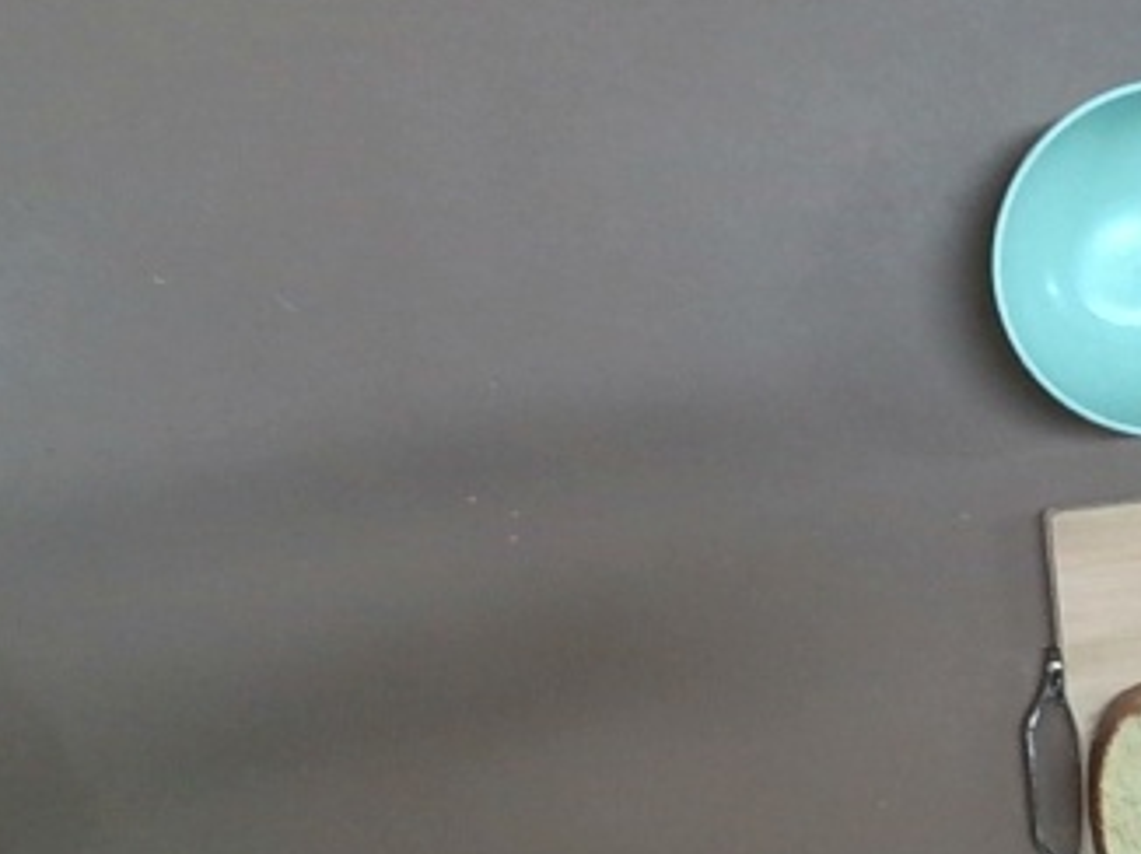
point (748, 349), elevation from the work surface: 0.0cm
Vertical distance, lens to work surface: 56.9cm
